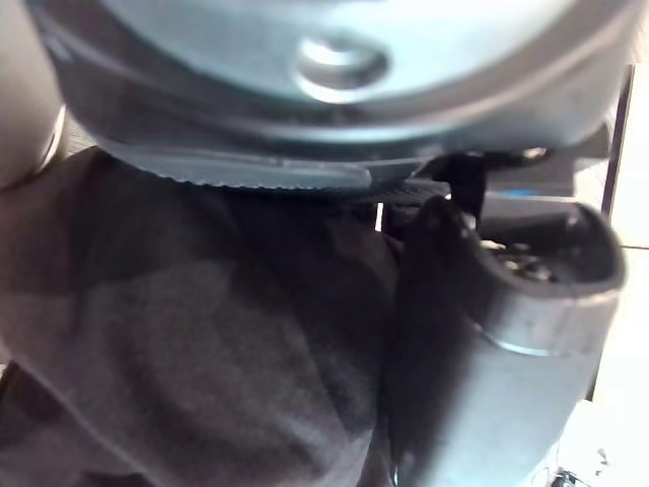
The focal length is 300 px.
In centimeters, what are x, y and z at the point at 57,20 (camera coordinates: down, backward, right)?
(-3.3, -4.0, -3.8)

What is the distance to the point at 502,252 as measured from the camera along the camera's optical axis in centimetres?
5.5

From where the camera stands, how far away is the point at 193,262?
0.260 feet

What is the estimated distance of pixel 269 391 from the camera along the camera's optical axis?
72 millimetres

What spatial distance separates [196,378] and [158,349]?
1.2cm

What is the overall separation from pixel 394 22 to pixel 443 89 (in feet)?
0.04

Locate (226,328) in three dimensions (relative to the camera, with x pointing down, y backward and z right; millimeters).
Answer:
(17, -76, -28)

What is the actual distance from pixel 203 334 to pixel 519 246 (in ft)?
0.24

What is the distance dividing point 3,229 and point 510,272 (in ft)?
0.49

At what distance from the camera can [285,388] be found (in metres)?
0.07

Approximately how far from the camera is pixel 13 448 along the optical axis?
90 millimetres

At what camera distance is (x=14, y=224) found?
0.10 meters

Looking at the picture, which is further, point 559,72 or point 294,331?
point 294,331

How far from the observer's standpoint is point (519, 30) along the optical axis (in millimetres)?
38

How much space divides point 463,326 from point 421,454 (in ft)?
0.10

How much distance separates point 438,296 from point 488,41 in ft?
0.13

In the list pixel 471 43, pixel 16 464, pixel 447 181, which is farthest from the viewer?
pixel 16 464

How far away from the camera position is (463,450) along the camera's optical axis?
0.06 meters

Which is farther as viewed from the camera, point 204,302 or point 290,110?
point 204,302

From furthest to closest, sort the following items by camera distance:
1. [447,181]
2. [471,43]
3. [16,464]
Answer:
[16,464]
[447,181]
[471,43]

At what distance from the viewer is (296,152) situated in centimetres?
5.4

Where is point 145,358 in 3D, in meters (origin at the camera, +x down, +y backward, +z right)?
(0.024, -0.074, -0.047)

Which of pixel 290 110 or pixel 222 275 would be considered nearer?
pixel 290 110
